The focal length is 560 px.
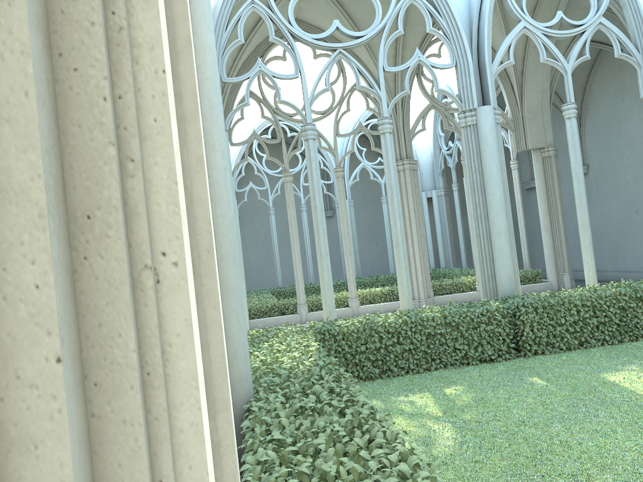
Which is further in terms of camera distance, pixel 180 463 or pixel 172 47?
pixel 172 47

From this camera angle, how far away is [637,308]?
28.1ft

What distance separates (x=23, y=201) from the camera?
0.35 m

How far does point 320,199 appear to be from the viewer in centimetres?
902

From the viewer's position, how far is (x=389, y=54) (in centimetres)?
1340

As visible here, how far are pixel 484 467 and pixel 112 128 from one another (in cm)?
469

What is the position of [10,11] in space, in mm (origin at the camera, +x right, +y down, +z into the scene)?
(-200, -147, 357)

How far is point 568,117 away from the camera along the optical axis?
966 cm

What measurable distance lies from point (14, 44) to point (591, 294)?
29.9 feet

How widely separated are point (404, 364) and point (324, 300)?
168cm

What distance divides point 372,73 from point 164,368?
46.6ft

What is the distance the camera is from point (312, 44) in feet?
29.6

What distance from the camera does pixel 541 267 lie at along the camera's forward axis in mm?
23286

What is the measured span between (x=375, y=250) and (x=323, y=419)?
922 inches

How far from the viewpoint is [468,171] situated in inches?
370

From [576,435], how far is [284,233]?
856 inches

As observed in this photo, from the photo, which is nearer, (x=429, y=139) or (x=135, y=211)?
(x=135, y=211)

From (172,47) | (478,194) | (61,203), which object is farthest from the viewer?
(478,194)

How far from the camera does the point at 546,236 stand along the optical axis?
1439 centimetres

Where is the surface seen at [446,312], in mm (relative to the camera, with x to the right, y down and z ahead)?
(1820, 1045, 8091)

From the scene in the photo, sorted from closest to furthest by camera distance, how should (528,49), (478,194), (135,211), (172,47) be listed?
(135,211), (172,47), (478,194), (528,49)

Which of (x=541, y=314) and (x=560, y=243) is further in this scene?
(x=560, y=243)

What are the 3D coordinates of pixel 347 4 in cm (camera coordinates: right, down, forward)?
(58, -528, 1240)
